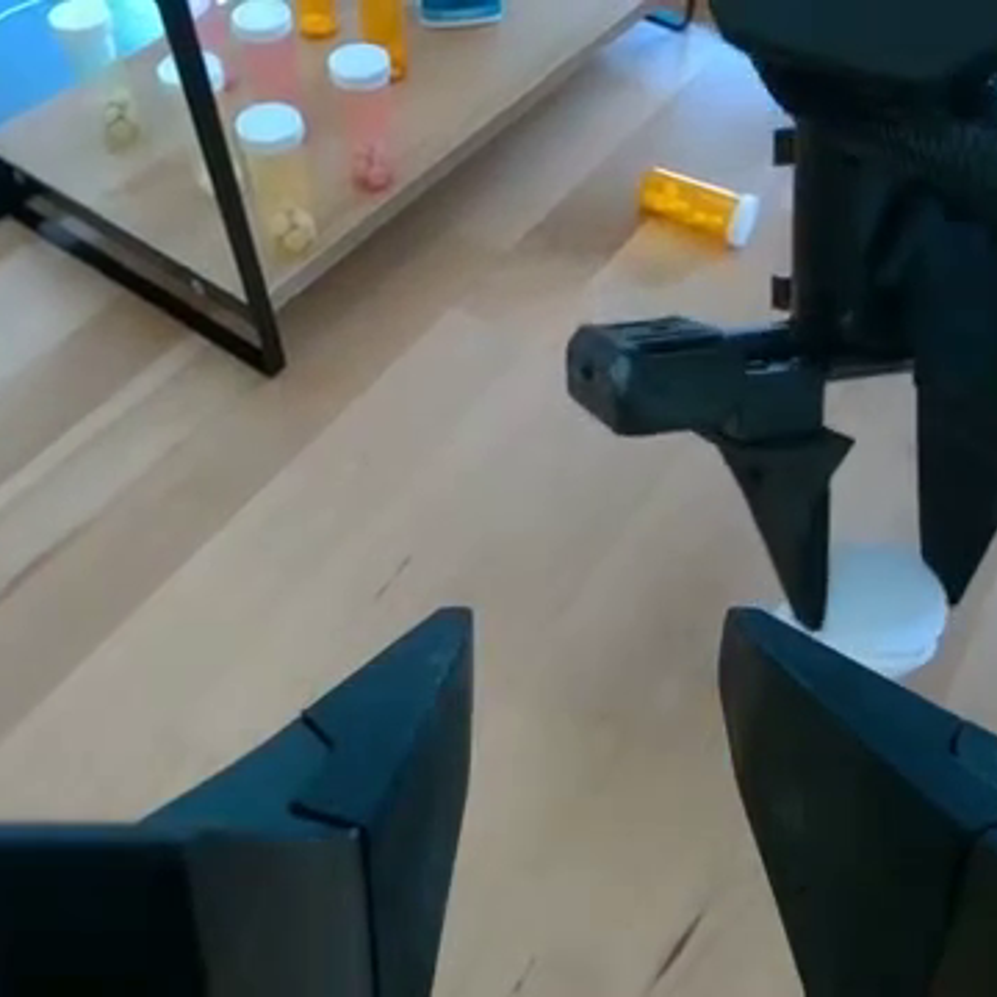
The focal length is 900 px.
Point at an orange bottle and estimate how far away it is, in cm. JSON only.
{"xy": [696, 200], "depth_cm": 48.9}
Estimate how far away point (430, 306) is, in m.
0.459
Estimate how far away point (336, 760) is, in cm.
6.9
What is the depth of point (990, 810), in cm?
6.1
